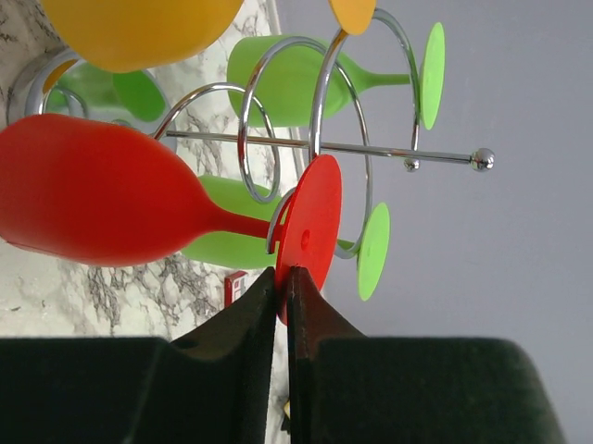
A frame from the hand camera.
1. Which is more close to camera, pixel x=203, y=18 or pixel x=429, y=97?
Pixel x=203, y=18.
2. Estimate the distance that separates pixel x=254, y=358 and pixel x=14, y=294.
29.0 cm.
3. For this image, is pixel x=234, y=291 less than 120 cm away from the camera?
Yes.
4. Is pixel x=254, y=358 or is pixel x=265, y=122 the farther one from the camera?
Pixel x=265, y=122.
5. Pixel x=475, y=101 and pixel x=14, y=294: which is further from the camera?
Pixel x=475, y=101.
